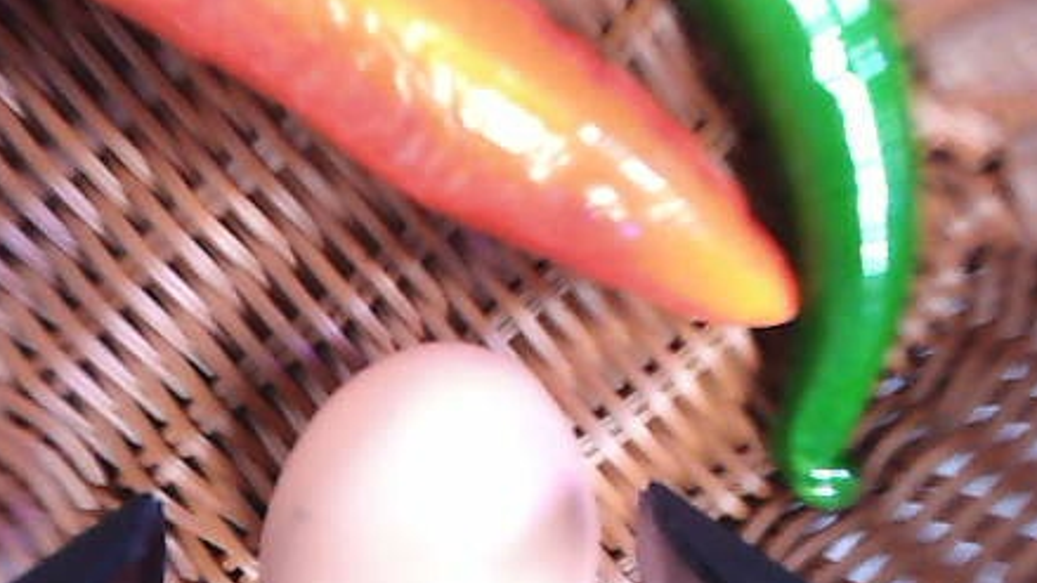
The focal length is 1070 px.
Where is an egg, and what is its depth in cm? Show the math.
Location: (431, 518)
Edges: (261, 572), (596, 572)
Size in the image = 596 - 261 = 335 px
Actual size ~ 4.5 cm
Depth = focal length * actual size / size in the image = 1070 * 4.5 / 335 = 14.4 cm
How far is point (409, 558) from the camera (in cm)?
13.2
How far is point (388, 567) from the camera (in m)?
0.133
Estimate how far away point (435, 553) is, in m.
0.132
